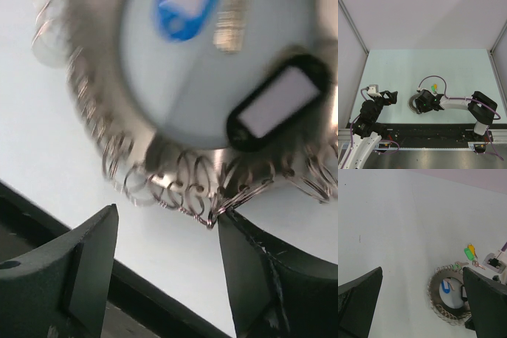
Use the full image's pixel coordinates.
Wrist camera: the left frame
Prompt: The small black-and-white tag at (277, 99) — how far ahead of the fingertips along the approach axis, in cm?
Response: about 2 cm

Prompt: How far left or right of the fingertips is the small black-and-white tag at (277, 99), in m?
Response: right by 0.05 m

